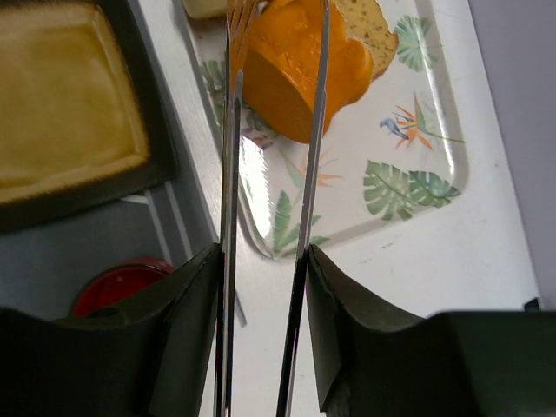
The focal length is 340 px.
**Question:** Need to know how much deeper the surface at [431, 73] is than the surface at [82, 305]. (in cm) Answer in JSON.
**Answer:** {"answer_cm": 19}

